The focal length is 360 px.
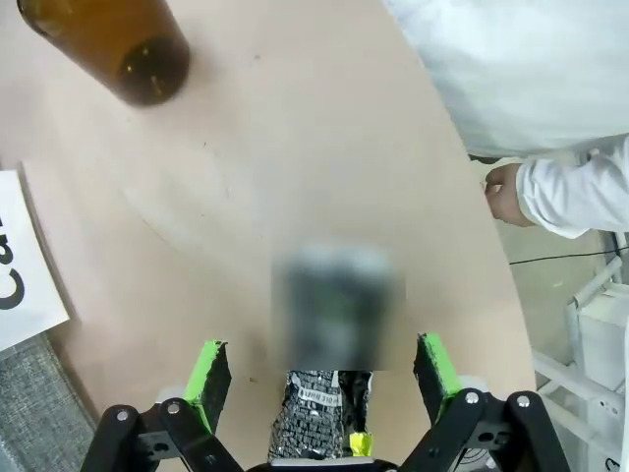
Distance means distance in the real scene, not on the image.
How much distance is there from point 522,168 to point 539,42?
0.15 meters

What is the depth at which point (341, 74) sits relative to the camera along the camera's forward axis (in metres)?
0.20

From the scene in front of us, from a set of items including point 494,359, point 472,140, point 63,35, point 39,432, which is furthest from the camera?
point 472,140

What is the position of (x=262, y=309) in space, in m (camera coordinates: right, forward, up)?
(-0.029, 0.198, -0.037)

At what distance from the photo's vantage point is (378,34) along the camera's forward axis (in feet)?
0.65

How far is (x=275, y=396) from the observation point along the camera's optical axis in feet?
0.66

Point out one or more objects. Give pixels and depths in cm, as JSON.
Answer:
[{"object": "black can", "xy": [314, 416], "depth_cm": 15.7}, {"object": "table", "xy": [296, 188], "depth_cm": 19.7}]

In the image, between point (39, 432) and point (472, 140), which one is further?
point (472, 140)

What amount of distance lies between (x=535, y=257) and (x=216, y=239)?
125.7 centimetres

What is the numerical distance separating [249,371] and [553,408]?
1.38 meters

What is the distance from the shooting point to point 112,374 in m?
0.19

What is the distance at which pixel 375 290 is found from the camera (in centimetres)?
15.2

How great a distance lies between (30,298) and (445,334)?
0.835 feet

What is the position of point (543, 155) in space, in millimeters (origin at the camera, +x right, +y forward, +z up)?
(240, 312, 91)

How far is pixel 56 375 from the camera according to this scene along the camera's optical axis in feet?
0.57

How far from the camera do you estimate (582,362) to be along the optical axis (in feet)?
3.89

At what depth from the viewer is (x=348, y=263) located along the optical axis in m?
0.15

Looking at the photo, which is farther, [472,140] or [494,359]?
[472,140]
